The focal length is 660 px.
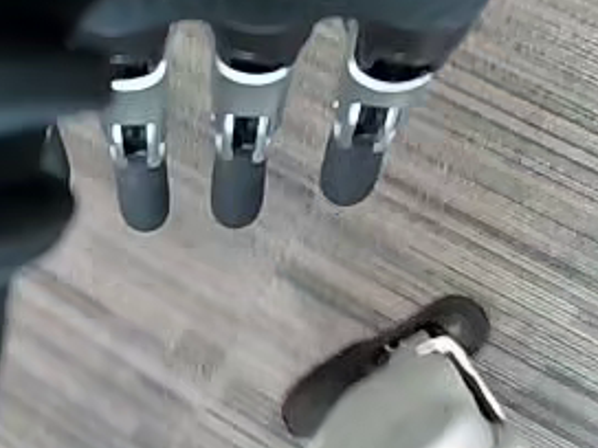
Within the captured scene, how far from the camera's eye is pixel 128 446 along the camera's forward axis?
1.863ft

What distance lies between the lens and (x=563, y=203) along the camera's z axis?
56.8 cm

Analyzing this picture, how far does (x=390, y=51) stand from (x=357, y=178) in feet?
0.184

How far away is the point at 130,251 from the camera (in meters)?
0.580

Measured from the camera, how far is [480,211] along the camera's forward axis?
1.861ft

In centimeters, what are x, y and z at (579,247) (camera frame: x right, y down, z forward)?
(20.6, 2.1, 56.8)

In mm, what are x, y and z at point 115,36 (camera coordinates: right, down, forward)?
(-28, -28, 101)

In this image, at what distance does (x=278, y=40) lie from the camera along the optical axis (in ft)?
0.474

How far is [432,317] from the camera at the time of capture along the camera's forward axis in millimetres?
545

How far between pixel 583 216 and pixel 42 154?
0.553m

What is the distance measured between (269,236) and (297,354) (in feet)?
0.338

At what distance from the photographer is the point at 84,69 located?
0.063m

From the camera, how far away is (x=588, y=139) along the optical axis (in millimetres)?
570

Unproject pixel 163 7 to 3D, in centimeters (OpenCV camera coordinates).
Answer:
(-1.8, -2.9, 9.1)

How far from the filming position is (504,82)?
1.869ft
